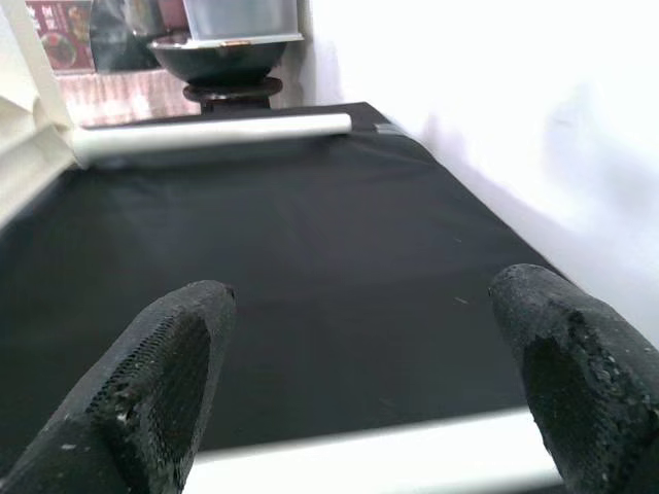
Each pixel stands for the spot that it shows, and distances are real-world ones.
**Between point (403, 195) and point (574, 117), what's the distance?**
18.3 centimeters.

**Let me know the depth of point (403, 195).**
47.8 centimeters.

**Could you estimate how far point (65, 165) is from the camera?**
51.5 centimeters.

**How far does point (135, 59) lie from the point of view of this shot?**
109.9 centimeters.

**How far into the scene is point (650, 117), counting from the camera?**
29.9 centimeters.

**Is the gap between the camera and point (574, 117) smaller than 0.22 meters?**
No.

